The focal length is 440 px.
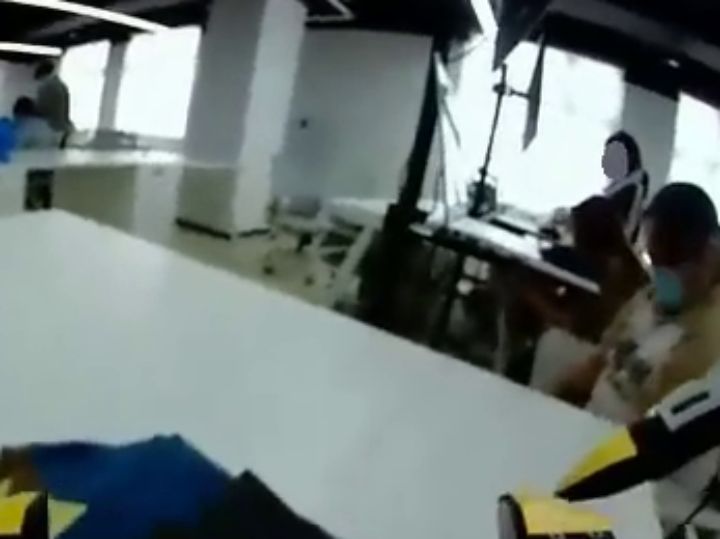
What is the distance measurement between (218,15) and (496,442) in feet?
15.304

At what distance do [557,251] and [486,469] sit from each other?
0.418 metres

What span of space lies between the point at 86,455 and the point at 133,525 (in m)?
0.068

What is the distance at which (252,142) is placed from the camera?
13.100ft

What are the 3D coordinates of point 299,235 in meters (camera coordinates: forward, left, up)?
(3.297, 0.448, 0.260)

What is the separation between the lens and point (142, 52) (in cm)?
490.1

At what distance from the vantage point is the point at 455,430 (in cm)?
38.8

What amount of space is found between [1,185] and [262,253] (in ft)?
7.691

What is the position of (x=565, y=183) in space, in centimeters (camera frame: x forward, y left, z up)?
(392.6, -202.7, 86.1)

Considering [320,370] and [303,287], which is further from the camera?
[303,287]

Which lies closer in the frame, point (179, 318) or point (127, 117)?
point (179, 318)

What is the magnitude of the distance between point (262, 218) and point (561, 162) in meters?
3.034

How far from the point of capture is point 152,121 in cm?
491.8

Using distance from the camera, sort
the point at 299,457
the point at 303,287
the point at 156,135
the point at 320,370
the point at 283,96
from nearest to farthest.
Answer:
the point at 299,457 → the point at 320,370 → the point at 303,287 → the point at 283,96 → the point at 156,135

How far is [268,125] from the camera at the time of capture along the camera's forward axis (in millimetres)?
4139

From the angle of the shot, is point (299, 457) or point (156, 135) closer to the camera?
point (299, 457)

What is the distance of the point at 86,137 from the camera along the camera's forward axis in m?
3.560

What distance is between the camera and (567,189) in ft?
12.872

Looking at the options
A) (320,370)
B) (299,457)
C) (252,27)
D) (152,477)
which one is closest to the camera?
(152,477)

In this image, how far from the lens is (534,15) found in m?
0.586

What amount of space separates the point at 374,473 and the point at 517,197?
415.4 centimetres

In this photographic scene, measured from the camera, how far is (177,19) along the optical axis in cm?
473.1

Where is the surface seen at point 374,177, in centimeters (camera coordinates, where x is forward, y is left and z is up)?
(461.8, -17.3, 97.5)
